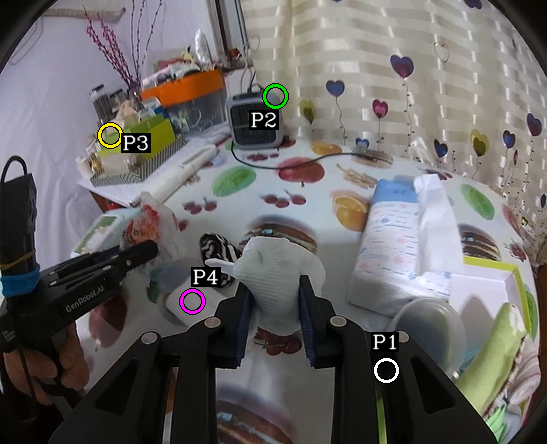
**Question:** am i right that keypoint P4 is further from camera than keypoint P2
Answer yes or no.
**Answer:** No.

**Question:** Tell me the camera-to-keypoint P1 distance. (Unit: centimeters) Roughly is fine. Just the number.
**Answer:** 6

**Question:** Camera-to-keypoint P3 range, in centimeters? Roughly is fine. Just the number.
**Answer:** 47

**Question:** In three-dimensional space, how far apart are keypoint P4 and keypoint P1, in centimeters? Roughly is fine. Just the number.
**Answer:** 18

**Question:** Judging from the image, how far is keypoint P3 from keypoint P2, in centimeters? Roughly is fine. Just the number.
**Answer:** 52

